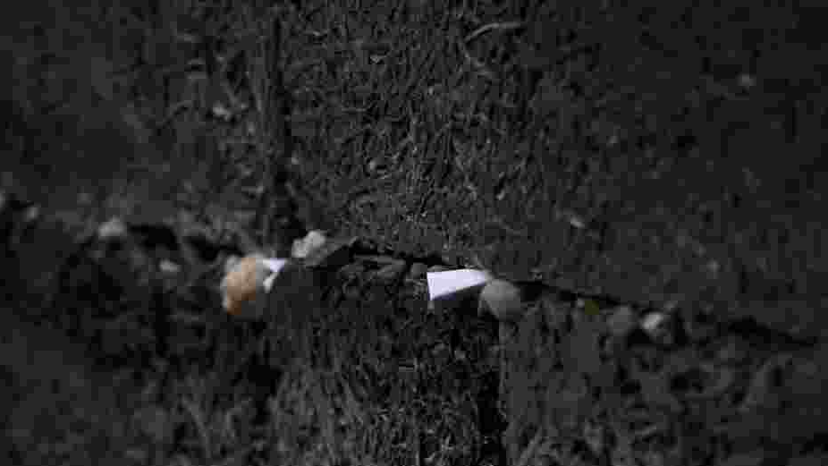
Q: Measured side to side, is the rolled paper note seen at (x=454, y=284) larger than 0.05 m?
A: Nope.
Q: Quick one: depth of the rolled paper note seen at (x=454, y=284)? In m, please. Tell me briefly.
A: Roughly 1.31 m.
Q: Okay, and how long is the rolled paper note seen at (x=454, y=284)? In m, please. Answer in a sentence.
A: My estimate is 0.04 m.
